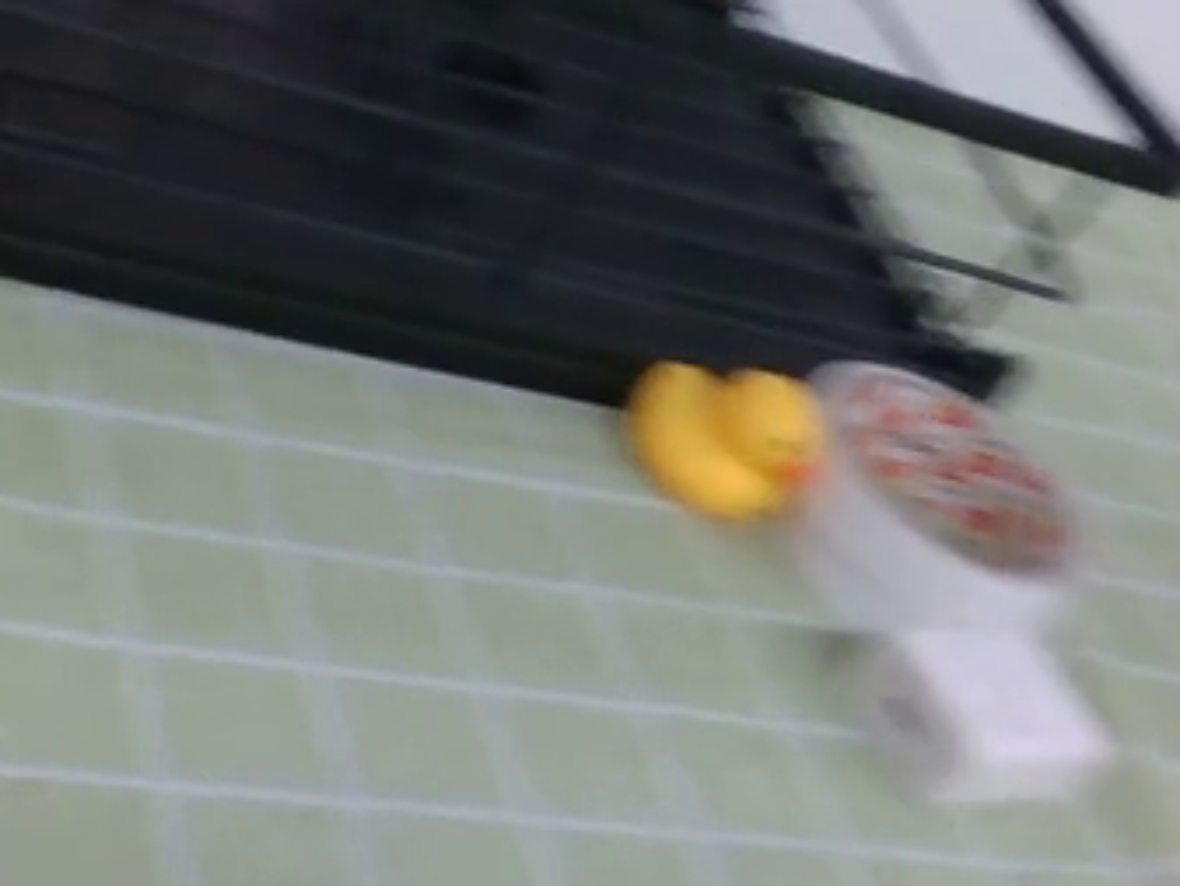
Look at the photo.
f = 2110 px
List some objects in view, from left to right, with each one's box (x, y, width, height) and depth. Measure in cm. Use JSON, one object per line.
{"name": "yellow rubber duck", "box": [627, 361, 196, 157], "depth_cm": 62.3}
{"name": "white bowl", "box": [791, 364, 287, 266], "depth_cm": 66.6}
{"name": "white block", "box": [847, 630, 266, 175], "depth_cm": 57.1}

